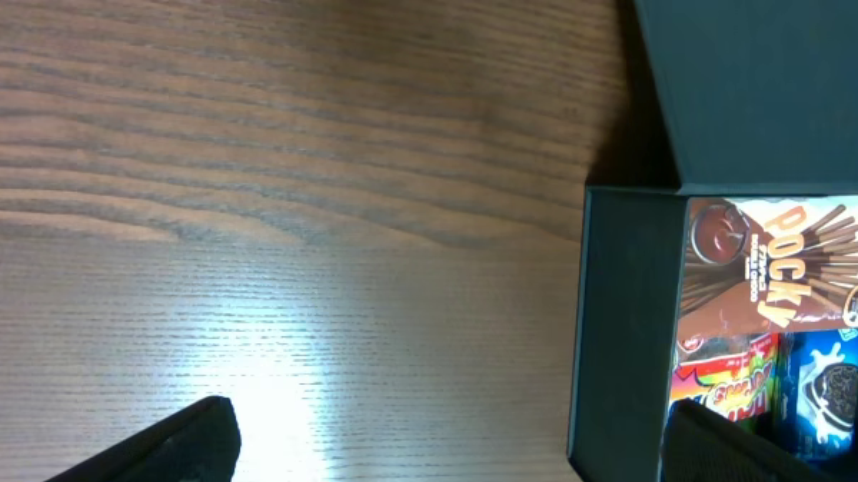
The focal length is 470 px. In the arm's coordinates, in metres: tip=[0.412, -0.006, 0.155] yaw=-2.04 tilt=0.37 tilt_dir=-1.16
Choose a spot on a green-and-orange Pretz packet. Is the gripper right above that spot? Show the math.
Green-and-orange Pretz packet: at (724, 371)
Spot straight below the gripper: (373, 269)
Error right in the picture ≈ 0.198 m
Error up in the picture ≈ -0.060 m
Picture right, in the arm's axes = (cos(yaw), sin(yaw)) = (cos(-2.04), sin(-2.04)) = (-0.452, -0.892)
Picture up, in the arm's axes = (-sin(yaw), cos(yaw)) = (0.892, -0.452)
Move = error right · picture right + error up · picture up = 0.198 · (-0.452, -0.892) + (-0.060) · (0.892, -0.452) = (-0.143, -0.149) m
Target = tip + move = (0.412, -0.006) + (-0.143, -0.149) = (0.269, -0.155) m
Distance to move = √((-0.143)² + (-0.149)²) = 0.207 m
Lined up (within 0.02 m)? 0.207 ≥ 0.02, so no
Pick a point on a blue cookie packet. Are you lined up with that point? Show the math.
Blue cookie packet: at (820, 355)
Spot straight below the gripper: (373, 269)
Error right in the picture ≈ 0.266 m
Error up in the picture ≈ -0.055 m
Picture right, in the arm's axes = (cos(yaw), sin(yaw)) = (cos(-2.04), sin(-2.04)) = (-0.452, -0.892)
Picture up, in the arm's axes = (-sin(yaw), cos(yaw)) = (0.892, -0.452)
Move = error right · picture right + error up · picture up = 0.266 · (-0.452, -0.892) + (-0.055) · (0.892, -0.452) = (-0.169, -0.212) m
Target = tip + move = (0.412, -0.006) + (-0.169, -0.212) = (0.243, -0.218) m
Distance to move = √((-0.169)² + (-0.212)²) = 0.271 m
Lined up (within 0.02 m)? 0.271 ≥ 0.02, so no
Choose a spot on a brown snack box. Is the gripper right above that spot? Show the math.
Brown snack box: at (781, 276)
Spot straight below the gripper: (373, 269)
Error right in the picture ≈ 0.208 m
Error up in the picture ≈ 0.000 m
Picture right, in the arm's axes = (cos(yaw), sin(yaw)) = (cos(-2.04), sin(-2.04)) = (-0.452, -0.892)
Picture up, in the arm's axes = (-sin(yaw), cos(yaw)) = (0.892, -0.452)
Move = error right · picture right + error up · picture up = 0.208 · (-0.452, -0.892) + 0.000 · (0.892, -0.452) = (-0.094, -0.186) m
Target = tip + move = (0.412, -0.006) + (-0.094, -0.186) = (0.318, -0.192) m
Distance to move = √((-0.094)² + (-0.186)²) = 0.208 m
Lined up (within 0.02 m)? 0.208 ≥ 0.02, so no
